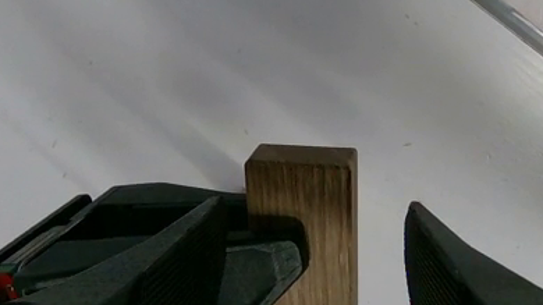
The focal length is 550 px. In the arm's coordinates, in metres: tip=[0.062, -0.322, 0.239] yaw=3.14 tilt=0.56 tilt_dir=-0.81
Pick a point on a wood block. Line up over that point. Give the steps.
Wood block: at (304, 184)
Going straight down, the gripper lands at: (323, 198)
Offset right in the image ≈ -0.006 m
Offset up in the image ≈ 0.004 m
Image right, in the arm's axes = (cos(yaw), sin(yaw)) = (cos(3.14), sin(3.14)) = (-1.000, 0.002)
Image up, in the arm's axes = (-sin(yaw), cos(yaw)) = (-0.002, -1.000)
Move = offset right · image right + offset up · image up = -0.006 · (-1.000, 0.002) + 0.004 · (-0.002, -1.000) = (0.006, -0.004) m
New position = tip + move = (0.062, -0.322) + (0.006, -0.004) = (0.068, -0.326) m
Distance to move = √(0.006² + (-0.004)²) = 0.007 m
Lined up before the move (within 0.02 m)? 0.007 < 0.02, so yes
